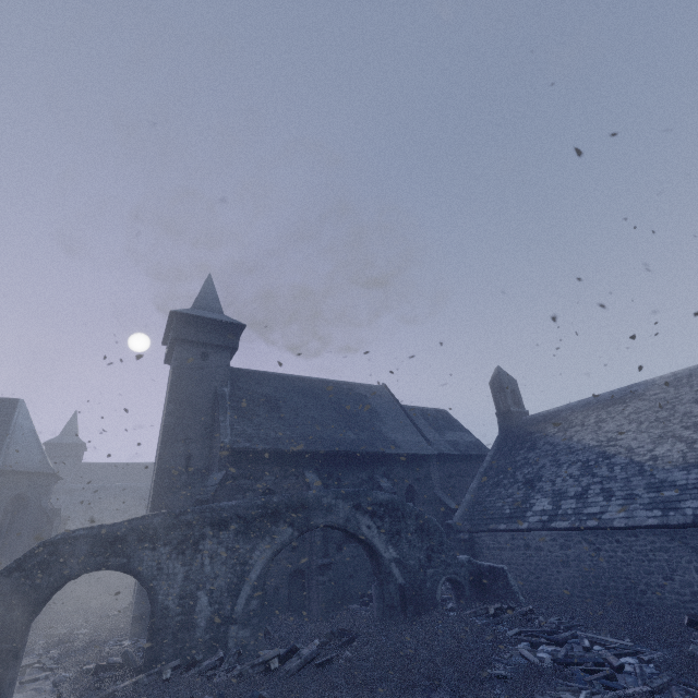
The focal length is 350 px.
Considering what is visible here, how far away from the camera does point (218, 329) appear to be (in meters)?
21.6

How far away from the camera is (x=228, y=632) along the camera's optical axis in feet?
34.8

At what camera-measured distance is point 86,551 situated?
32.8 ft

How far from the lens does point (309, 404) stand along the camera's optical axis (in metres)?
22.3

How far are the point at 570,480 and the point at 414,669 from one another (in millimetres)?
11688

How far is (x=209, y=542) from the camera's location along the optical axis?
1132 centimetres

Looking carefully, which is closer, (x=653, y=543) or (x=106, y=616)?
(x=653, y=543)

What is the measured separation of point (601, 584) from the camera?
13.1 meters

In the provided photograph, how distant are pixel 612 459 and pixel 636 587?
4.98 m

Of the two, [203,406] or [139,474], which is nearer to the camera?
[203,406]

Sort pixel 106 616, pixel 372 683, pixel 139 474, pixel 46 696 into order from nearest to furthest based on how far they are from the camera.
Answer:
pixel 372 683
pixel 46 696
pixel 106 616
pixel 139 474

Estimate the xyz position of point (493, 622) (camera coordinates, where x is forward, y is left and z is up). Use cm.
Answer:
(1221, -506, -956)

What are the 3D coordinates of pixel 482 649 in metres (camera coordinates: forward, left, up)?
(9.37, -3.59, -8.06)

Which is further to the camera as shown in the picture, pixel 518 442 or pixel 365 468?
pixel 518 442

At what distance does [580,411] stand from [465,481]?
8.41 m

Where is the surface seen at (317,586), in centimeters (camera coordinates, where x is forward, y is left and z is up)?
(1481, 132, -1007)

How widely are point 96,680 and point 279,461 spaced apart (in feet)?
30.8

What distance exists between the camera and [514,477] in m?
19.2

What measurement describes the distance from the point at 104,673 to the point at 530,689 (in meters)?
11.2

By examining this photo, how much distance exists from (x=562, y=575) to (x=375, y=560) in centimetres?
780

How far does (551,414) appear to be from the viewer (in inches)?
854

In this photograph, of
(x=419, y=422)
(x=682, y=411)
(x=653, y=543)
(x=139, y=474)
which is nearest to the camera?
(x=653, y=543)

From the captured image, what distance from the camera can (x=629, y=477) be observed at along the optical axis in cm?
1409
